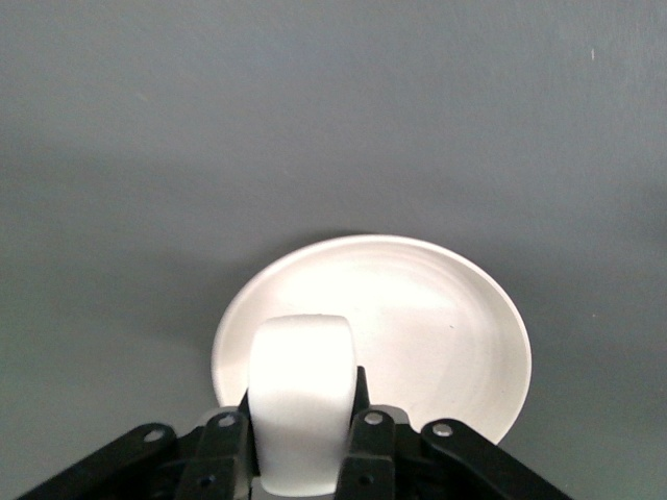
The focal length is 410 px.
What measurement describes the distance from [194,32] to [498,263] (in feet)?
0.72

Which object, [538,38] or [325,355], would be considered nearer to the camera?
[325,355]

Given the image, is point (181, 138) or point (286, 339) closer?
point (286, 339)

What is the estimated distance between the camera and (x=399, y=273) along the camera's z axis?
258 millimetres

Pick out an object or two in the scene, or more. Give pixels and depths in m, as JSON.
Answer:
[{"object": "white bun", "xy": [301, 400], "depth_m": 0.123}, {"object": "plate", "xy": [427, 333], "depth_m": 0.273}]

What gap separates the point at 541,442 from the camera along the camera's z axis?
0.31 meters

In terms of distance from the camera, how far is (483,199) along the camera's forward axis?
0.24 metres

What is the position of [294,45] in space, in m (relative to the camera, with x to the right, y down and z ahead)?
(-0.022, -0.110, 0.211)

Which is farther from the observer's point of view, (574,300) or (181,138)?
(574,300)

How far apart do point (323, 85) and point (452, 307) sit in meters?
0.16

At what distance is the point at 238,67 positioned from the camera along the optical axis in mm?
215

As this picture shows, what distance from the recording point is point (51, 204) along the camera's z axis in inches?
9.68

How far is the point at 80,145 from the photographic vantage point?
0.762 feet

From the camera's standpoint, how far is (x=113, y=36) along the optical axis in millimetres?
211

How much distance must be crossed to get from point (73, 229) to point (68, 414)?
15.6cm

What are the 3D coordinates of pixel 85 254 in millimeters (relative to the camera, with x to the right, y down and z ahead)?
(-161, 0, 258)

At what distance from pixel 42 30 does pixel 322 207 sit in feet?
0.57

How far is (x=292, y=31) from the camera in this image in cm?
20.8
